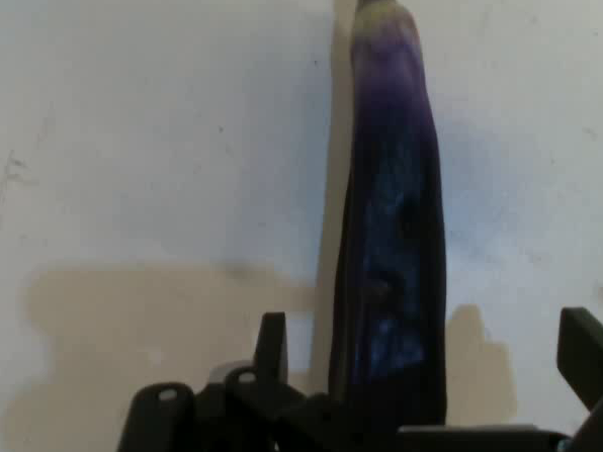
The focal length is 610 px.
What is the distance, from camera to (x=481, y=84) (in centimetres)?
24.9

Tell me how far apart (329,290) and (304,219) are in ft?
0.097

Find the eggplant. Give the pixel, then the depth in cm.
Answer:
[393, 244], 20.3 cm

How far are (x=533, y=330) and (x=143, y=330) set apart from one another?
15.1 centimetres

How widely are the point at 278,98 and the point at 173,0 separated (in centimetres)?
5.8

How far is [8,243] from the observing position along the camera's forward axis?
9.27 inches

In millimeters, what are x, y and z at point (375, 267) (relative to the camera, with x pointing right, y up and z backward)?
(25, -14, -202)

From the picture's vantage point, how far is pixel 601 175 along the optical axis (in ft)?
0.812

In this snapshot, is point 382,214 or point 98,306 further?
point 98,306

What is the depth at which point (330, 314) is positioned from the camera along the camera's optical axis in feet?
0.780

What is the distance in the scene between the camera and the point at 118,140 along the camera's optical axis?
0.241 m

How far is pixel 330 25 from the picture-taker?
24.9 centimetres

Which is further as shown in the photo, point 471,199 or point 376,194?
point 471,199

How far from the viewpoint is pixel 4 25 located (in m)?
0.243

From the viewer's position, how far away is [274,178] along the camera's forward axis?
242 mm

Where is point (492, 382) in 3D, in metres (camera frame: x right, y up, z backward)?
(0.074, -0.061, -0.239)

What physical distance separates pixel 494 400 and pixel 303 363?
0.247ft

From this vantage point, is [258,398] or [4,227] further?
[4,227]
